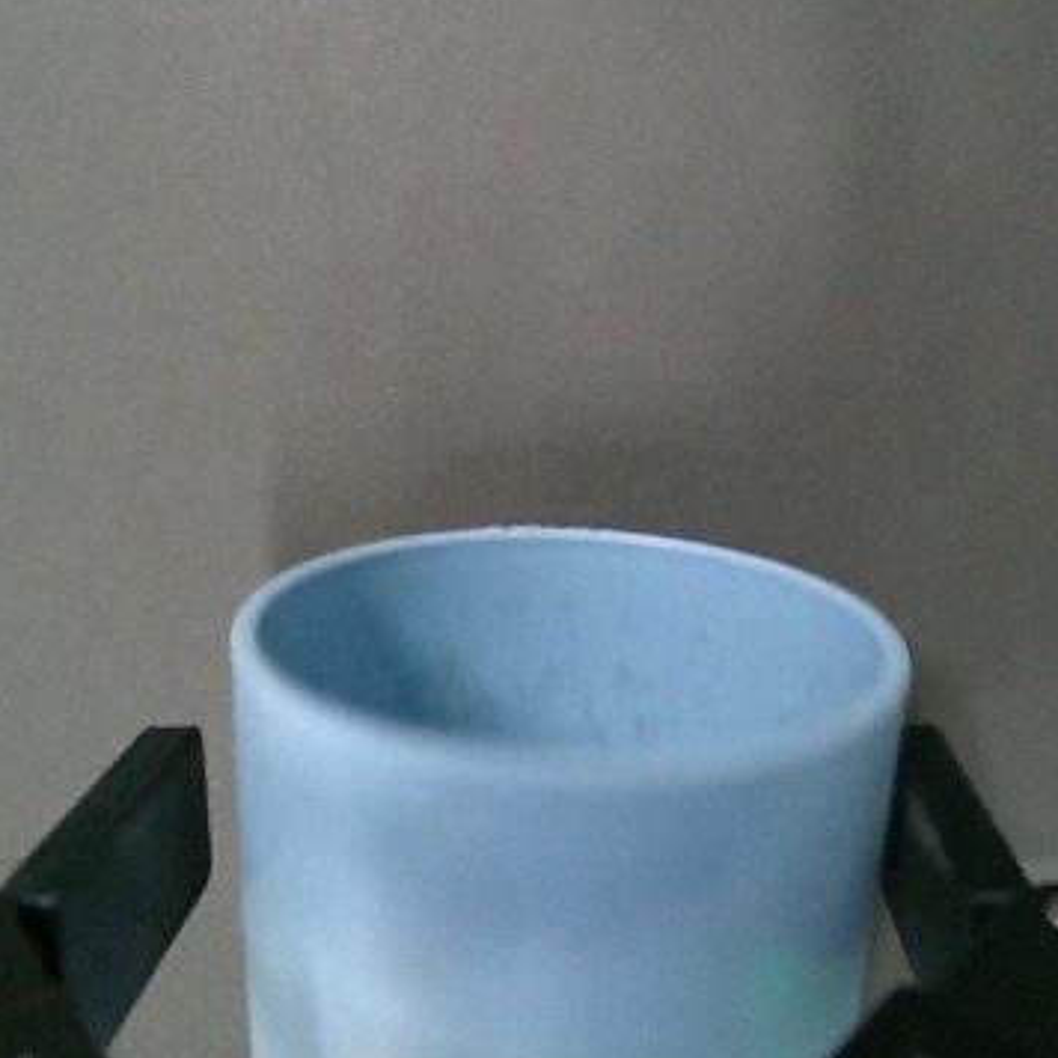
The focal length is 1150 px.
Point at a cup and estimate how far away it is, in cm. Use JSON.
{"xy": [566, 774], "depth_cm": 10.8}
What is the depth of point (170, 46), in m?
0.184
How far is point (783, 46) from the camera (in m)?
0.176
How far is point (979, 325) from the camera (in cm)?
17.2
